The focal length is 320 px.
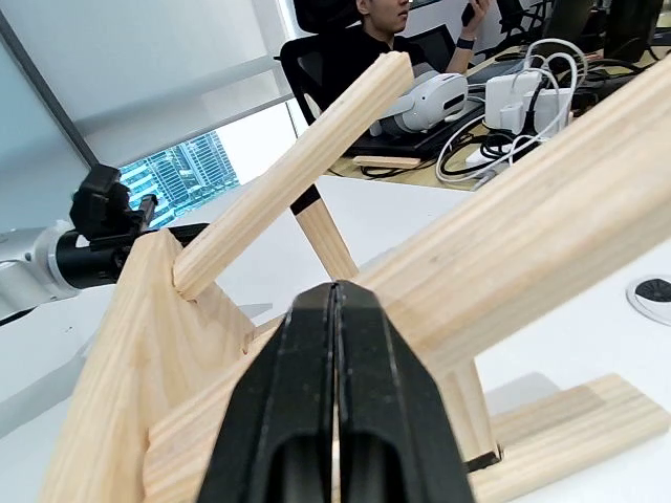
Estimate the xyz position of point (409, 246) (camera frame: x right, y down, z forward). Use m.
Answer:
(0.026, -0.008, 0.111)

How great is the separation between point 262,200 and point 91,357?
120 millimetres

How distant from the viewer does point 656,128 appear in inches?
3.62

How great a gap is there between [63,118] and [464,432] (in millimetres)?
1608

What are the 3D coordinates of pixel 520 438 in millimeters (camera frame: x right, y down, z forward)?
(107, 98, 184)

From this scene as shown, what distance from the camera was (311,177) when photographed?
20.0cm

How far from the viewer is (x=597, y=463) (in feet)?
0.573

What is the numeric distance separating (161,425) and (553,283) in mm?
137

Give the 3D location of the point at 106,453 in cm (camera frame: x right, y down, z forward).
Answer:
(-7.4, 5.9, 10.2)

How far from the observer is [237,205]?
21.3 cm

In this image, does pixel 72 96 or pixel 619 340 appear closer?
pixel 619 340

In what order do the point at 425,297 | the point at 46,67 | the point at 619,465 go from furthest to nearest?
the point at 46,67, the point at 619,465, the point at 425,297

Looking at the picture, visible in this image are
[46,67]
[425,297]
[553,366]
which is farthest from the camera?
[46,67]

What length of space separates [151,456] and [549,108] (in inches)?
22.68

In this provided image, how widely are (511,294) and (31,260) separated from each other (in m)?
0.326

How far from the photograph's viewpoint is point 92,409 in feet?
0.376

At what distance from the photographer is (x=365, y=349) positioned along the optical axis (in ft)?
0.216

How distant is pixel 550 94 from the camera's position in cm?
44.3

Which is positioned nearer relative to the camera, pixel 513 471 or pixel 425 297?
pixel 425 297

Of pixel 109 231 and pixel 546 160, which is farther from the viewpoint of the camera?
pixel 109 231

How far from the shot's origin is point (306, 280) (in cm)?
38.6

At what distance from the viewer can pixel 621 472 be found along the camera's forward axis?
0.554 feet

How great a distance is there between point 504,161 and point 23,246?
20.83 inches
